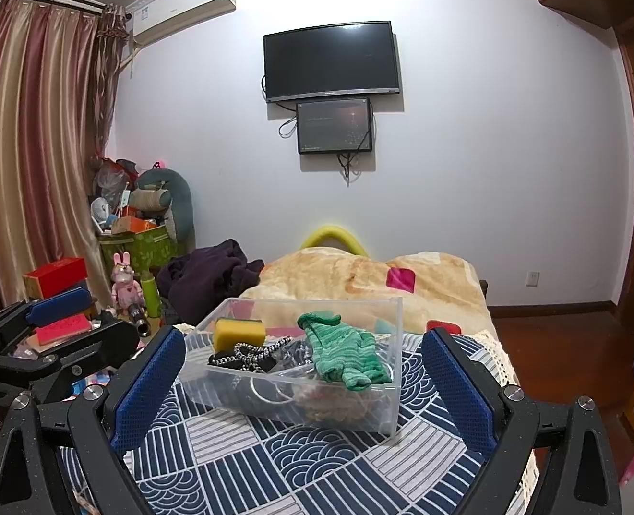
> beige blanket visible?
yes
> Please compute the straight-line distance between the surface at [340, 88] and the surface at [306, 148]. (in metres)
0.38m
